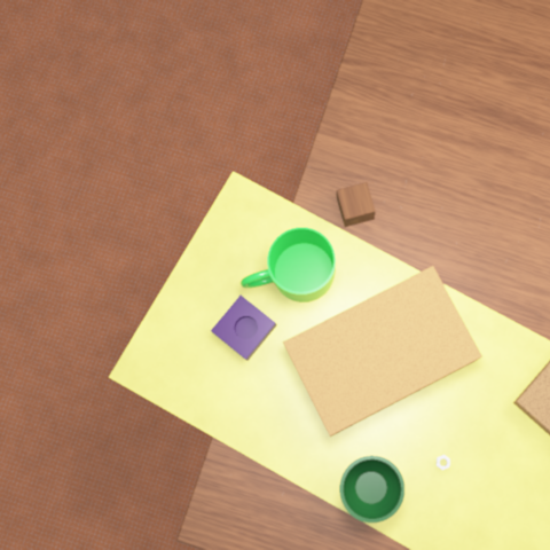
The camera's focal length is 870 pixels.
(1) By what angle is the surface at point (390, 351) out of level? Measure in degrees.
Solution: 0°
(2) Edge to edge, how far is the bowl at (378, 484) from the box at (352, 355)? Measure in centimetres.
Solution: 3.9 centimeters
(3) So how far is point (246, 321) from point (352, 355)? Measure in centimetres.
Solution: 14.7 centimeters
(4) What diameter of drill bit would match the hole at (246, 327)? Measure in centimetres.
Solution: 3.0 centimeters
